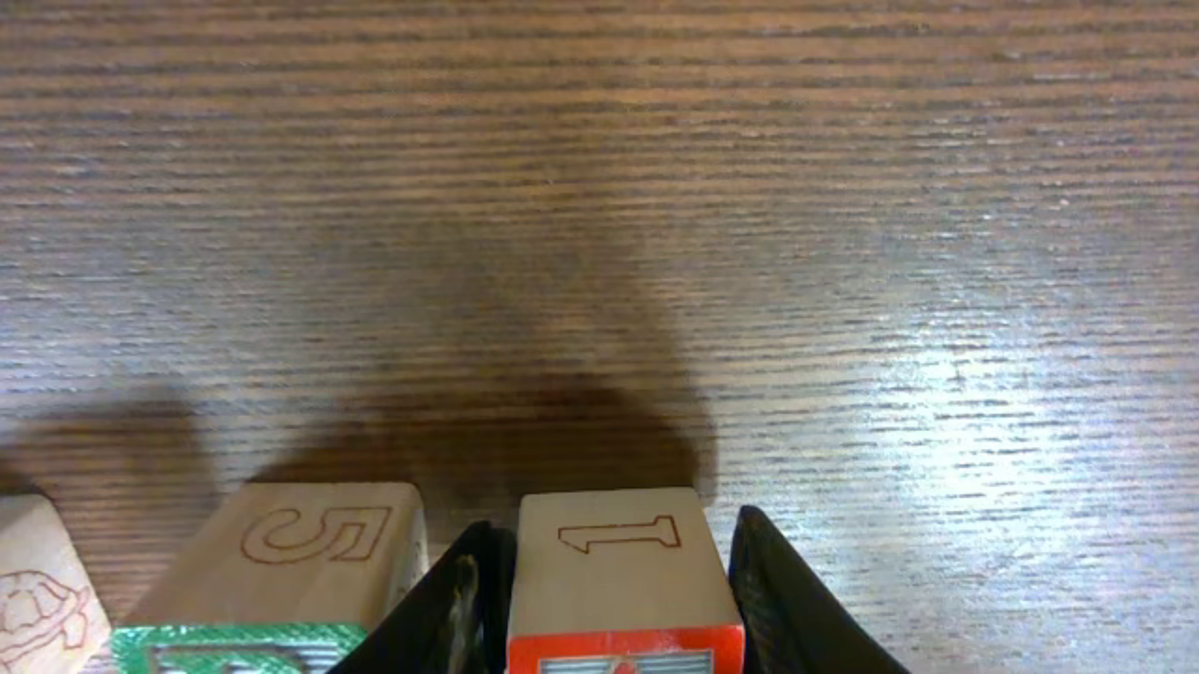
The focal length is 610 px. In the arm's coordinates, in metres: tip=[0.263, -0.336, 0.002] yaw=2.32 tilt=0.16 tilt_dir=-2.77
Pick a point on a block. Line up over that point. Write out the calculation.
Block: pixel (622, 596)
Going straight down, the gripper lands at: (593, 553)
Gap right in the image ~ 0.003 m
Gap up in the image ~ 0.006 m (measured parallel to the ground, though from here the point appears below the landing spot)
Image right, in the arm's axes = (cos(yaw), sin(yaw)) = (cos(2.32), sin(2.32)) = (-0.681, 0.732)
Image up, in the arm's axes = (-sin(yaw), cos(yaw)) = (-0.732, -0.681)
Move = gap right * image right + gap up * image up = 0.003 * (-0.681, 0.732) + 0.006 * (-0.732, -0.681) = (-0.006, -0.002) m
Target = tip + move = (0.263, -0.336) + (-0.006, -0.002) = (0.257, -0.338) m
Length of the move = sqrt((-0.006)**2 + (-0.002)**2) = 0.006 m
Lined up to begin with (within 0.02 m)? 0.006 < 0.02, so yes
